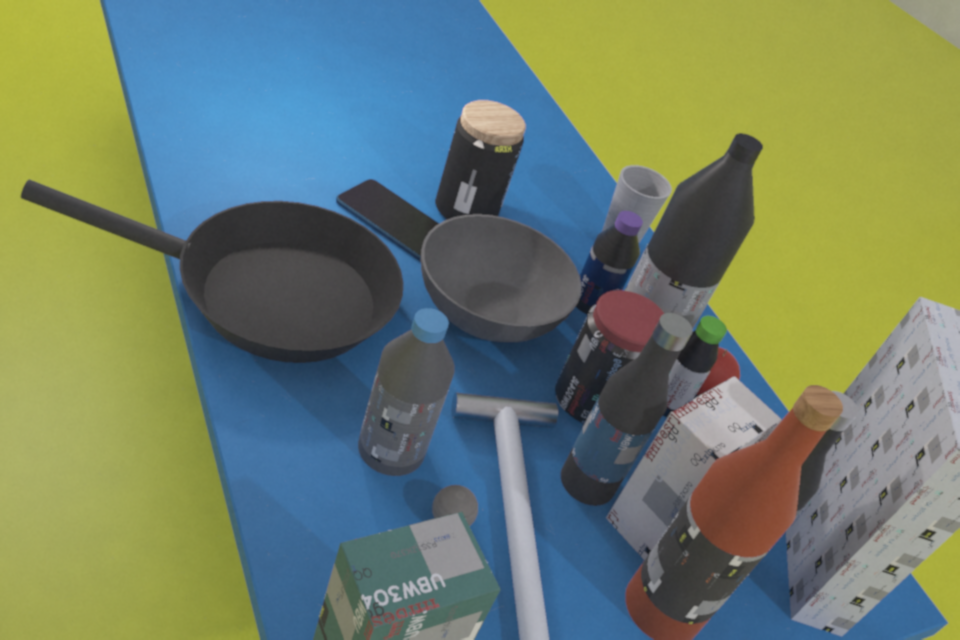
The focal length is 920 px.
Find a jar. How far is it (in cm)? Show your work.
Position in the image: (604, 348)
Endpoints: (565, 411), (638, 294)
Size in the image = sqrt((638 - 565)**2 + (411 - 294)**2) = 138 px
Physical size ~ 15.0 cm
Depth = focal length * physical size / size in the image = 920 * 15.0 / 138 = 100.0 cm
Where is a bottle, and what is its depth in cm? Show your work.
Position in the image: (610, 260)
Endpoints: (584, 313), (634, 213)
Size in the image = sqrt((634 - 584)**2 + (313 - 213)**2) = 112 px
Physical size ~ 14.2 cm
Depth = focal length * physical size / size in the image = 920 * 14.2 / 112 = 116.6 cm
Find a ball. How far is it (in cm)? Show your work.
Position in the image: (455, 503)
Endpoints: (434, 499), (477, 508)
Size in the image = sqrt((477 - 434)**2 + (508 - 499)**2) = 44 px
Physical size ~ 4.0 cm
Depth = focal length * physical size / size in the image = 920 * 4.0 / 44 = 83.6 cm
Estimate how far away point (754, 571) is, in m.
0.926
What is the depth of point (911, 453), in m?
0.780
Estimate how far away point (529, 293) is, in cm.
112.7
